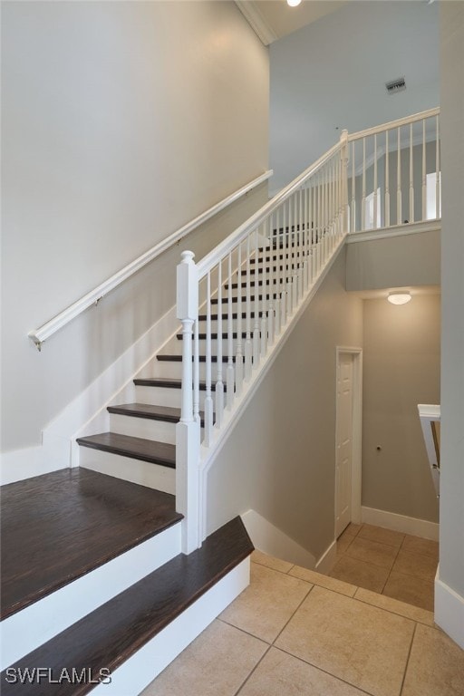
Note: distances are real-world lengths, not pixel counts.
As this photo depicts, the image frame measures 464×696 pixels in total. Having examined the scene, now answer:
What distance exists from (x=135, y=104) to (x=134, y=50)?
0.37 metres

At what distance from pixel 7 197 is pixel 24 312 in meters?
0.61

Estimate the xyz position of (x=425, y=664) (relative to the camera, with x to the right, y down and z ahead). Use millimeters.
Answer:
(679, 1112, 1261)

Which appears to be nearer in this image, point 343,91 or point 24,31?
point 24,31

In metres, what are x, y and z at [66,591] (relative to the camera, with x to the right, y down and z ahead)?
(-0.53, 0.78, 1.15)

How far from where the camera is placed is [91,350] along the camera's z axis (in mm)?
2369

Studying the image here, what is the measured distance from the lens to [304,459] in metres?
2.87

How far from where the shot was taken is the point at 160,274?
2.91 m

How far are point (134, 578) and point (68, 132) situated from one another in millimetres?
2419

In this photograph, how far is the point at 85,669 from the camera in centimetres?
100

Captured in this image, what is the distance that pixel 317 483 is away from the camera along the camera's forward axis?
10.3 ft

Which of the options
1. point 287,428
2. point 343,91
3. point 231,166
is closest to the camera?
point 287,428

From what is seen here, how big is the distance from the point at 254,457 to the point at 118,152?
225cm

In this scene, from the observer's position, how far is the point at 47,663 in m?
1.02

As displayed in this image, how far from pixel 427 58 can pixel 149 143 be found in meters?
3.97

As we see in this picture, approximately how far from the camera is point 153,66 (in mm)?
2762

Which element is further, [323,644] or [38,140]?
[38,140]

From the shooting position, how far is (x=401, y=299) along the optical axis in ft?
11.7

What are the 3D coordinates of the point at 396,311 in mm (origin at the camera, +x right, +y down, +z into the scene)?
(1880, -419, 4105)

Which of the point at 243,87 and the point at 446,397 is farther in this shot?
the point at 243,87

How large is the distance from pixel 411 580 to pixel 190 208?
12.3ft

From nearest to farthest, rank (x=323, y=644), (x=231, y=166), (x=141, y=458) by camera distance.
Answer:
1. (x=323, y=644)
2. (x=141, y=458)
3. (x=231, y=166)

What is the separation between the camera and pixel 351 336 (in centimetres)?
392
